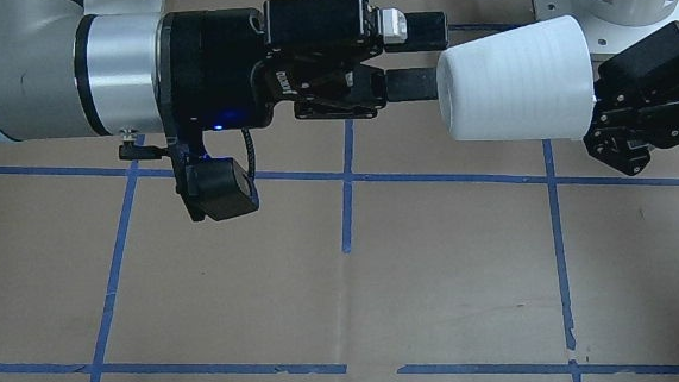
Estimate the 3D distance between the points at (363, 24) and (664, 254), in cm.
58.7
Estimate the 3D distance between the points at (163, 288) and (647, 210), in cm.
55.6
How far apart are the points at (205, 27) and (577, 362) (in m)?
0.54
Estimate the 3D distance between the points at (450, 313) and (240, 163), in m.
0.31
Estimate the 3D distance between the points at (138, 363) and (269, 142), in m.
0.30
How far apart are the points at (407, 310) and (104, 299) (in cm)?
32.3
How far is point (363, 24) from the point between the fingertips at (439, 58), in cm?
8.4
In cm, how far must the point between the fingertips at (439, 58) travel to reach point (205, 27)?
14.7
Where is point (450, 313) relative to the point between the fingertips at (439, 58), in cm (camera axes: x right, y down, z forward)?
2.4, 19.3, 35.5
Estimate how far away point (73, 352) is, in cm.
84.6
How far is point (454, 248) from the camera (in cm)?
93.1
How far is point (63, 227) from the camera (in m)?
0.92
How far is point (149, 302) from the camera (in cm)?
88.1
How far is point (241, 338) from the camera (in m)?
0.86
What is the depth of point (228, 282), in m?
0.90
